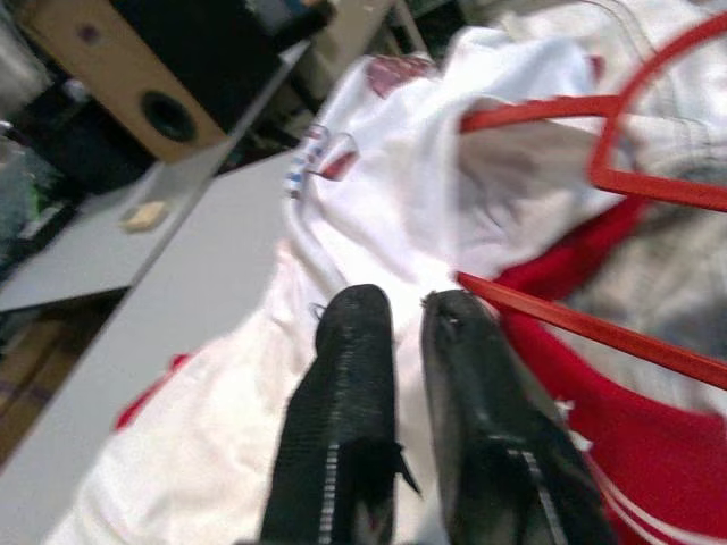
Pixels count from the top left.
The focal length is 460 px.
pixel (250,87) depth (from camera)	35 in
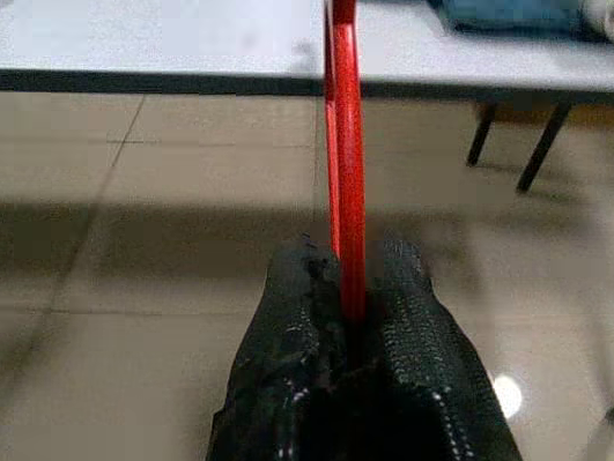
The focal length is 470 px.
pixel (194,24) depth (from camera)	12 in
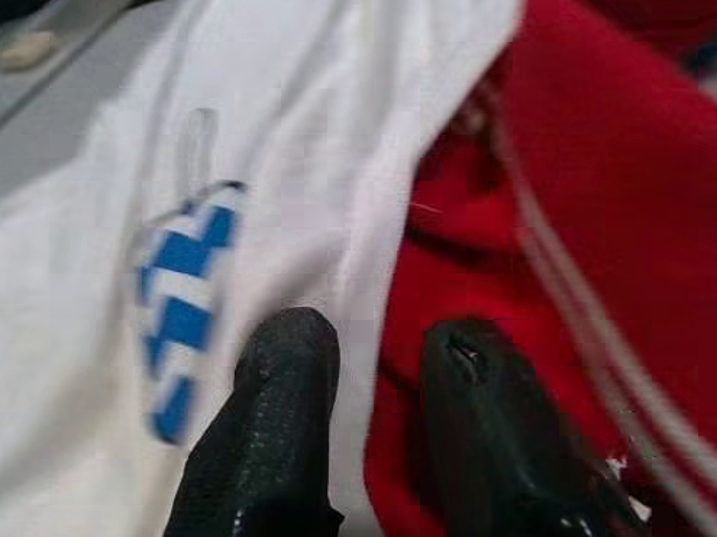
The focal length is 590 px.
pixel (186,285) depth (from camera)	5 in
